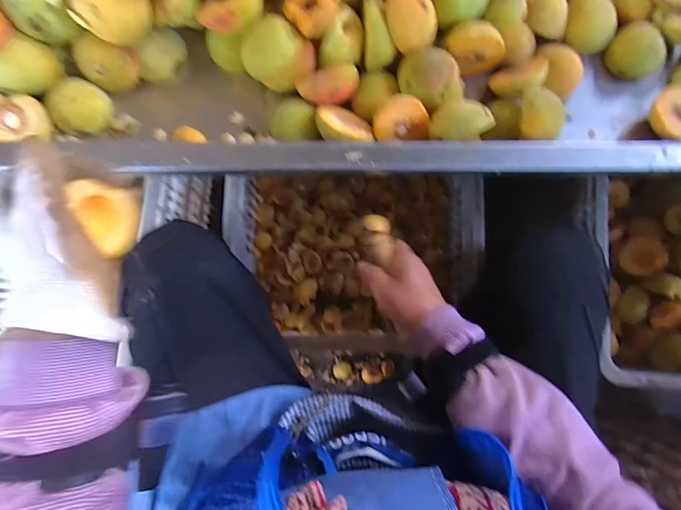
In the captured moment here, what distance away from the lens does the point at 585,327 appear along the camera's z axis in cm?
32.8

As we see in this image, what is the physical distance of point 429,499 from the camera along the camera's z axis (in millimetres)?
218

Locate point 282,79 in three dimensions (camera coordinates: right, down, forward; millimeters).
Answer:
(-55, -171, 390)

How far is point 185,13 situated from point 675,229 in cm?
69.3

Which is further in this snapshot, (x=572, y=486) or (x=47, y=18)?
(x=47, y=18)

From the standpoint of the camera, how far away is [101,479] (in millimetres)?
271

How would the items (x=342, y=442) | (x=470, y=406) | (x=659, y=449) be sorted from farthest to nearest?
(x=659, y=449)
(x=342, y=442)
(x=470, y=406)

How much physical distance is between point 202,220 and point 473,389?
59.8cm

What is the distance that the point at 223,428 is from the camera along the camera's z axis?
341mm

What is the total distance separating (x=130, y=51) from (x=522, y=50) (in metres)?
0.40

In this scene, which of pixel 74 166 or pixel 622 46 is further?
pixel 622 46

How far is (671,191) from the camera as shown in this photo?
0.59m

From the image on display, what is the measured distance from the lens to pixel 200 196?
0.75 meters

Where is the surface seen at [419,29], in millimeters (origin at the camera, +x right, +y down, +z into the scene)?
(75, -212, 363)

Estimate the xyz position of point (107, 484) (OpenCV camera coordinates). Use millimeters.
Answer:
(-153, 152, 273)

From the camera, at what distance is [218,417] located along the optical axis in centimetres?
34.0

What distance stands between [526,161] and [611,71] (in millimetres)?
185

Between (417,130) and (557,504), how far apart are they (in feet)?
1.10

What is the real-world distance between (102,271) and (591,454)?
373 mm

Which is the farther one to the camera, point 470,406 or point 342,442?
point 342,442

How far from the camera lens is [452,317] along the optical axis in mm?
337

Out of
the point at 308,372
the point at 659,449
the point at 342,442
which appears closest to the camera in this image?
the point at 342,442

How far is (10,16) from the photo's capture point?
1.191 ft
